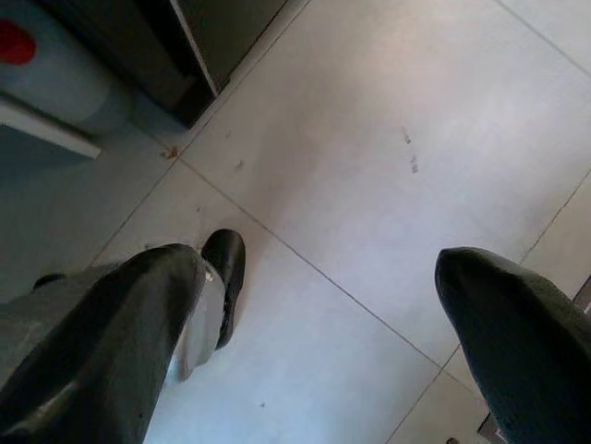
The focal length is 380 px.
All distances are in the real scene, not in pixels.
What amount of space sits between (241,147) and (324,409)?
466mm

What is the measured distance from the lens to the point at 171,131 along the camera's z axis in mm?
619

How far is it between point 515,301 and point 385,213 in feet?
1.899

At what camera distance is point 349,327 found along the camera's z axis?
63.6 centimetres

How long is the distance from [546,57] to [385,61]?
0.291m

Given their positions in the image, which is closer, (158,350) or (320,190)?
(158,350)

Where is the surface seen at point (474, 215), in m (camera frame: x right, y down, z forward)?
(0.310, -0.004, 0.649)

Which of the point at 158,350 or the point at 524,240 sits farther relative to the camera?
the point at 524,240

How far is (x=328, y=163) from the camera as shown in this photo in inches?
24.82

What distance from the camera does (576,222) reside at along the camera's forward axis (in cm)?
66.5

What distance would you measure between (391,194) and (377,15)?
0.307 metres

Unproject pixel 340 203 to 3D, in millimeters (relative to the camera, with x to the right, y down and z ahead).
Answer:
(75, -24, 633)

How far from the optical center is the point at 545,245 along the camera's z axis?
0.662m

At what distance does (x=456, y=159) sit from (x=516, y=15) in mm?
297

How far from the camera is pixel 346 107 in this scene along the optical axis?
0.630 metres

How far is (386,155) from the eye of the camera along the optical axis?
63.4 cm

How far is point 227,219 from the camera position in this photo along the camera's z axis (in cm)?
62.8

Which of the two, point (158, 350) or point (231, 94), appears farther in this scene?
point (231, 94)

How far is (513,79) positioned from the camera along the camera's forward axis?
656 millimetres

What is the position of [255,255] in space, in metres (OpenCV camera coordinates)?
(-0.069, 0.064, 0.631)

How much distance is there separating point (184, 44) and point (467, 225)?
52.9cm
